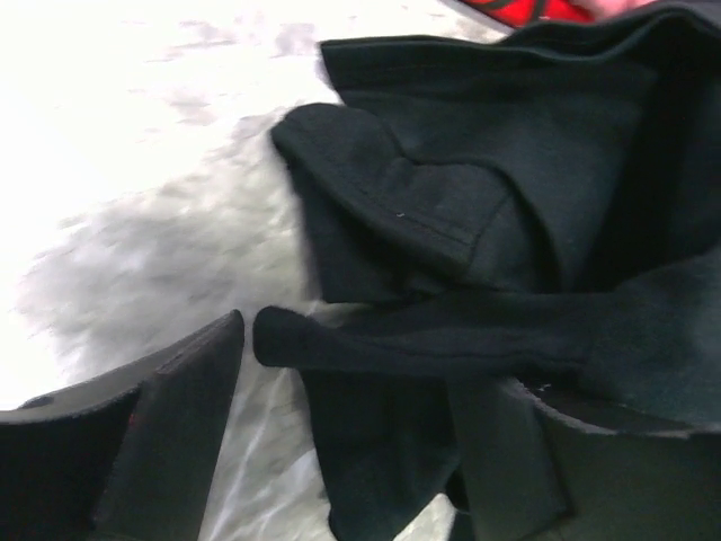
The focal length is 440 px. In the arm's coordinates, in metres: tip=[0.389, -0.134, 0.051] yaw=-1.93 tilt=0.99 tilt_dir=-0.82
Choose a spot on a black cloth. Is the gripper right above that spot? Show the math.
Black cloth: pixel (512, 194)
Where the gripper would land: (341, 325)
Error right in the image ≈ 0.059 m
Error up in the image ≈ 0.047 m
Image right, in the arm's axes = (cos(yaw), sin(yaw)) = (cos(-1.93), sin(-1.93)) = (-0.352, -0.936)
Image up, in the arm's axes = (-sin(yaw), cos(yaw)) = (0.936, -0.352)
Move = error right * image right + error up * image up = 0.059 * (-0.352, -0.936) + 0.047 * (0.936, -0.352) = (0.023, -0.072) m
Goal = tip + move = (0.389, -0.134) + (0.023, -0.072) = (0.412, -0.206) m
Distance to move = sqrt(0.023^2 + (-0.072)^2) = 0.076 m
Lined up (within 0.02 m)? 0.076 >= 0.02, so no
